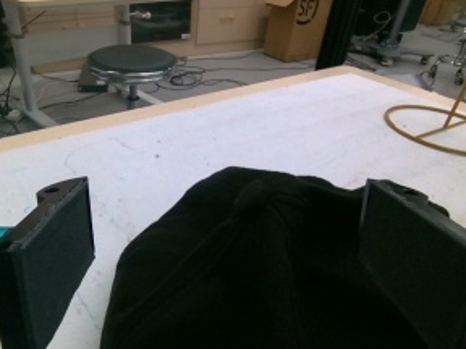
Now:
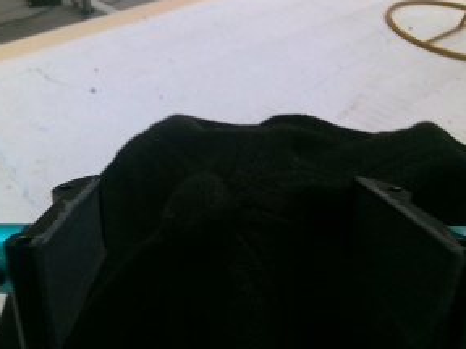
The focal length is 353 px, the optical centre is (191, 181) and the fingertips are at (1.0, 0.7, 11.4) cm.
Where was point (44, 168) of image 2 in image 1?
[124, 205]
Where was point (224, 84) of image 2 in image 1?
[255, 158]
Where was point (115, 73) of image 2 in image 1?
[173, 145]
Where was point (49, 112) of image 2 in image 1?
[126, 168]
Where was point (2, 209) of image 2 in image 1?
[96, 229]
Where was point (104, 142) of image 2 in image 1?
[166, 191]
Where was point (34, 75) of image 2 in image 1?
[114, 142]
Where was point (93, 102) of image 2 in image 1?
[157, 164]
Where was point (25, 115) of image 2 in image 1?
[108, 169]
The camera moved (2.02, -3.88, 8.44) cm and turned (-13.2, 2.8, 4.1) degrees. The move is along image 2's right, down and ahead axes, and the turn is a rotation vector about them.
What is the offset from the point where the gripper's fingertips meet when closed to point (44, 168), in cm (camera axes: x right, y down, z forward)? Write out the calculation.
Match in image 1: (124, 205)
Lens distortion: small
Corrected for the turn = (124, 205) rotated by (13.2, -2.8, -4.1) degrees = (104, 129)
Parallax in x = 104 - 44 = 60 px
Pixels from centre = 104 - 191 = -87 px
Depth = (focal length · move right - pixels from centre · move ahead) / parallax = (353 · 2.02 - (-87) · 8.44) / 60 = (713.06 - (-734.28)) / 60 = 1447.34 / 60 = 24.1 cm
Right of the camera = (x - centre x) · depth / focal length = (44 - 191) · 24.1 / 353 = -10.0 cm
Down from the camera = (y - centre y) · depth / focal length = (168 - 181) · 24.1 / 353 = -0.9 cm
From the fingertips = (right, down, depth) - fingertips = (-10.0, -0.9, 24.1) - (1.0, 0.7, 11.4) = (-11.0, -1.6, 12.7) cm
Would the fingertips close on that exact spot? no
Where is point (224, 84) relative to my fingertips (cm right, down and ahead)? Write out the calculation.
Match in image 1: (255, 158)
Lens distortion: small
Corrected for the turn = (255, 158) rotated by (13.2, -2.8, -4.1) degrees = (235, 70)
Parallax in y = 70 - 84 = -14 px
Pixels from centre = 70 - 181 = -111 px
Depth = (focal length · move down - pixels from centre · move ahead) / parallax = (353 · (-3.88) - (-111) · 8.44) / (-14) = (-1369.64 - (-936.84)) / (-14) = -432.8 / (-14) = 30.9 cm
Right of the camera = (x - centre x) · depth / focal length = (224 - 191) · 30.9 / 353 = 2.9 cm
Down from the camera = (y - centre y) · depth / focal length = (84 - 181) · 30.9 / 353 = -8.5 cm
From the fingertips = (right, down, depth) - fingertips = (2.9, -8.5, 30.9) - (1.0, 0.7, 11.4) = (1.9, -9.2, 19.5) cm
Would the fingertips close on that exact spot? no
